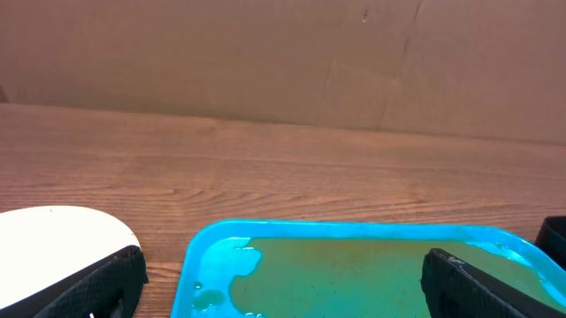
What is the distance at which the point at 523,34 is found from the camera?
1.853ft

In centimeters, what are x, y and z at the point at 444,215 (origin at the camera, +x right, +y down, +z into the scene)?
(22.8, 8.0, 40.6)

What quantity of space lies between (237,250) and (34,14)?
0.552 metres

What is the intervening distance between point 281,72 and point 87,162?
36.5 cm

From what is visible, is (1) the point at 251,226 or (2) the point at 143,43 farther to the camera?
(2) the point at 143,43

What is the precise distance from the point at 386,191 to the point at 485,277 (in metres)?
0.388

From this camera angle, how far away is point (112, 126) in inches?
20.36

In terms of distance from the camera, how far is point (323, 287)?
0.277 metres

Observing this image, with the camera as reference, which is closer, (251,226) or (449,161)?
(251,226)

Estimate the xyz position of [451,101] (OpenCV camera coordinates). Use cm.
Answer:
(37.0, -13.0, 63.1)

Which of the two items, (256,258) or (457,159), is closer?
(256,258)

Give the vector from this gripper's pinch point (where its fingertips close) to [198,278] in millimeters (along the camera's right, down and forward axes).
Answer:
(-79, 78, 174)

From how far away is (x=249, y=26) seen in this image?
20.41 inches

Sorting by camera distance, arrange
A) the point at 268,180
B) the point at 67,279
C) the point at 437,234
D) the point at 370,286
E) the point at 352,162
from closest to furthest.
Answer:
the point at 67,279 → the point at 370,286 → the point at 437,234 → the point at 268,180 → the point at 352,162

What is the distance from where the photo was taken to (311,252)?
31.4cm

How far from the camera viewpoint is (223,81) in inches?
22.39

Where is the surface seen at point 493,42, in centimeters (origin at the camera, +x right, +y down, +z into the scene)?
(41.9, -23.4, 56.9)

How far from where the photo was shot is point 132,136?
494 millimetres

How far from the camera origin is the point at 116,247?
26.8 cm

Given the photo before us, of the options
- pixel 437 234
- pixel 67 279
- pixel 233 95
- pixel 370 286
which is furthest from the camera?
pixel 233 95

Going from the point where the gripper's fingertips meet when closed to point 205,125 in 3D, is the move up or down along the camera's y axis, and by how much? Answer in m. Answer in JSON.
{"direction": "up", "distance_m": 0.101}

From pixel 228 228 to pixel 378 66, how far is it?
1.460ft

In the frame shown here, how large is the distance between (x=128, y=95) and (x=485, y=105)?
770mm

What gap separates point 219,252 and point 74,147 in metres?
0.320

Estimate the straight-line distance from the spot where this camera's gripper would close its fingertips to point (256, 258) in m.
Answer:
0.216

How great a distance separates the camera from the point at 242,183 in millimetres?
417

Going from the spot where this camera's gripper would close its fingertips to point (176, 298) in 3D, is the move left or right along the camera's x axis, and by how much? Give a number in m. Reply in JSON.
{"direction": "left", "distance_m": 0.089}
